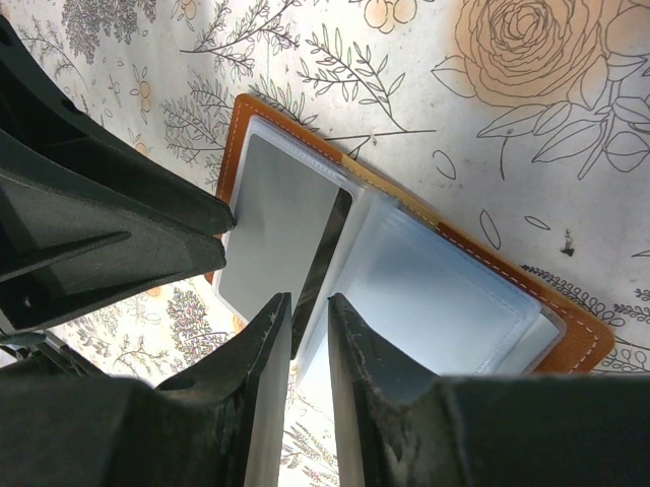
Quick one: pixel column 152, row 54 or pixel column 610, row 80, which is farther out from the camera?
Pixel column 152, row 54.

Pixel column 581, row 277 vs pixel column 37, row 138, which is nearer the lens?
Pixel column 581, row 277.

What's the depth of pixel column 62, row 115 in this frame? Use centimetres.
16.7 cm.

Estimate the distance that separates pixel column 581, row 277 and pixel column 79, row 162. Use centimetres.
18.1 cm.

Say the depth of pixel column 79, row 162. Use centimetres.
17.2 cm.

